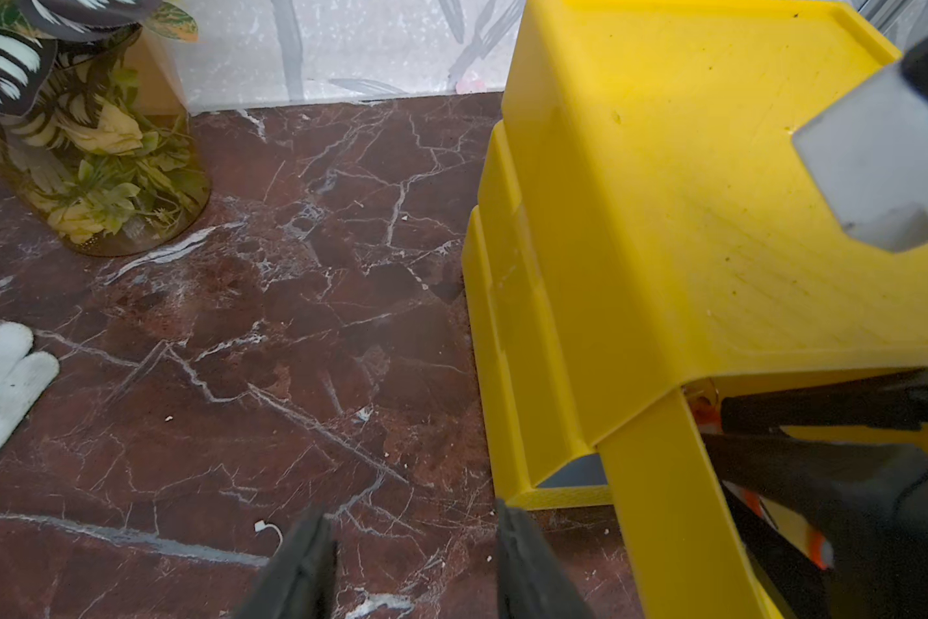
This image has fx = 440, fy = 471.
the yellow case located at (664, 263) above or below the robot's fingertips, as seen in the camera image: above
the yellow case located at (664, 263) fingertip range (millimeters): 106
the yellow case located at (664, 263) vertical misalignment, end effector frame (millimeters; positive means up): 31
